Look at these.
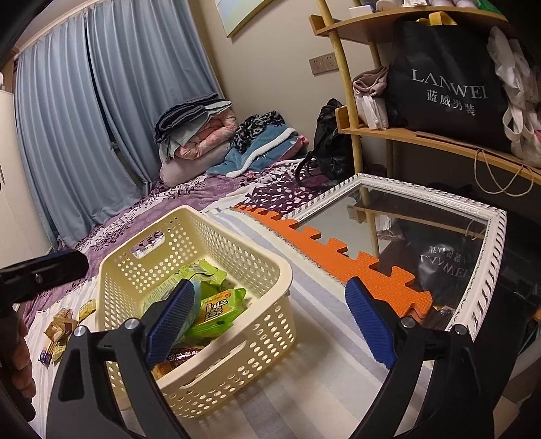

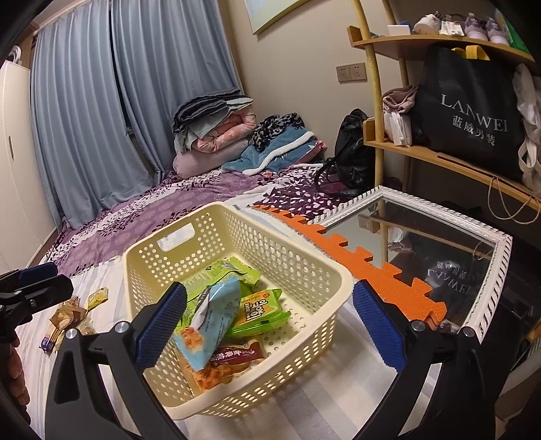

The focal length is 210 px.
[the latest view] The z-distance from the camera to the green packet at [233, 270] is 0.30 m.
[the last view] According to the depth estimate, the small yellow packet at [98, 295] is 0.34 m from the camera.
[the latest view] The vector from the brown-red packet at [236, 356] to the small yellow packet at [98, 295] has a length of 0.40 m.
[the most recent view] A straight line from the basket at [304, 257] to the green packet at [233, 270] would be 0.13 m long.
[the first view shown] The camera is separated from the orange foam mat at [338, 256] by 0.29 m.
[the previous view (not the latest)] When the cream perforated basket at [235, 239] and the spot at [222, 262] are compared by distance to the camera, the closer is the cream perforated basket at [235, 239].
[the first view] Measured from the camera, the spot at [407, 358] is 0.05 m away.
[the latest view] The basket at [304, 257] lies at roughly 0.20 m from the camera.
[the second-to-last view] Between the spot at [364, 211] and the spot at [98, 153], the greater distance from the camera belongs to the spot at [98, 153].
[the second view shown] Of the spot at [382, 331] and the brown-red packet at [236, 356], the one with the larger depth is the brown-red packet at [236, 356].
